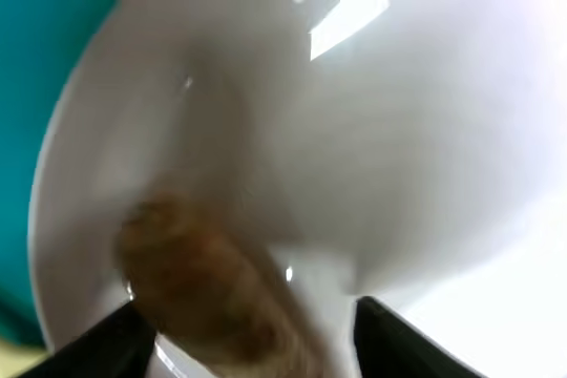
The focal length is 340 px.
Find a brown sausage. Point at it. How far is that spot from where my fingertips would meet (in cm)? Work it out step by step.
Where the fingertips would meet: pixel (254, 310), depth ~ 9.5 cm
Brown sausage: pixel (209, 284), depth ~ 8.5 cm
Ahead = object depth - fingertip depth = 8.5 - 9.5 = -1.0 cm
Right of the fingertips ~ -1.1 cm
Down from the fingertips ~ -1.0 cm
Straight-line distance = sqrt(ahead**2 + right**2 + down**2) = sqrt((-1.0)**2 + (-1.1)**2 + (-1.0)**2) = 1.8 cm
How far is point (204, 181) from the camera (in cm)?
8.8
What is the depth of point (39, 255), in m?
0.082
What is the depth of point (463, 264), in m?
0.105
